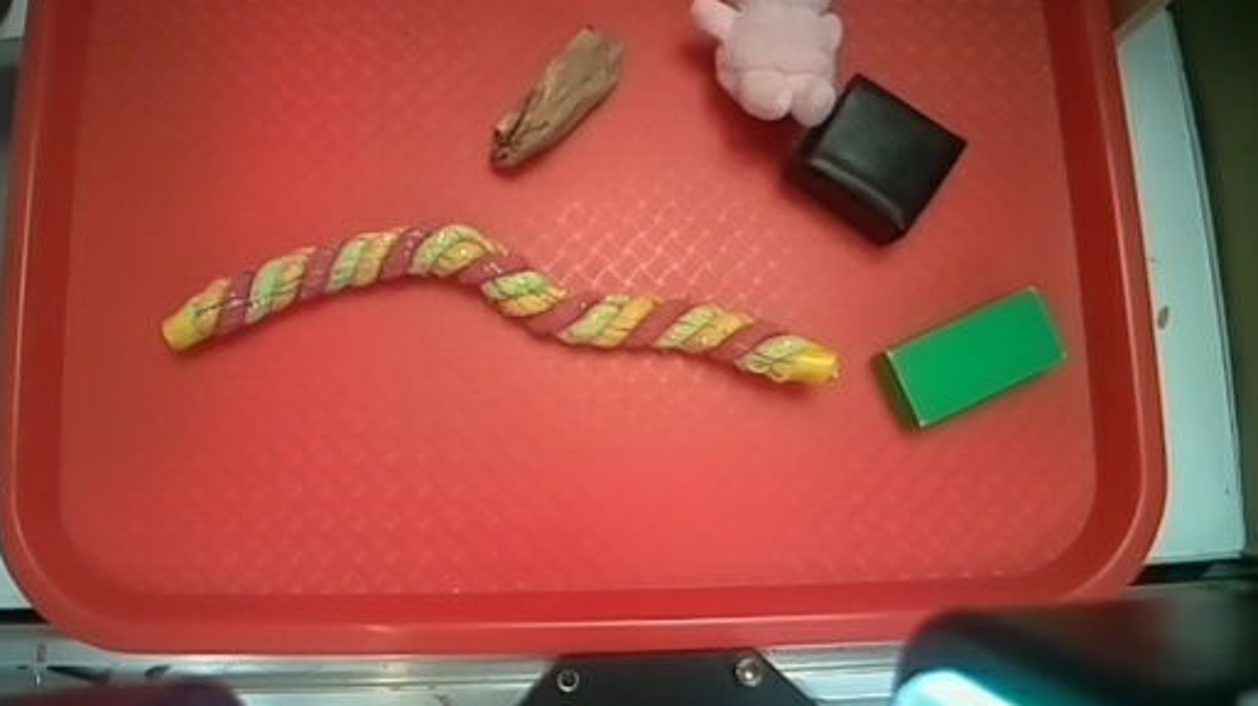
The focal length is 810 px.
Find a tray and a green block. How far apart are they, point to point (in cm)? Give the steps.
Tray: pixel (293, 77), depth ≈ 29.9 cm
Green block: pixel (969, 356), depth ≈ 29.0 cm
Gap across the image ≈ 27.1 cm
Depth gap = 29.9 − 29.0 = 0.9 cm
Distance = √(gap across the image² + depth gap²) = √(27.1² + 0.9²) = 27.1 cm
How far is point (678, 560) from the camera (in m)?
0.29
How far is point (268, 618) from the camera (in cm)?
27.1
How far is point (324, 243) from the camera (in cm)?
29.4
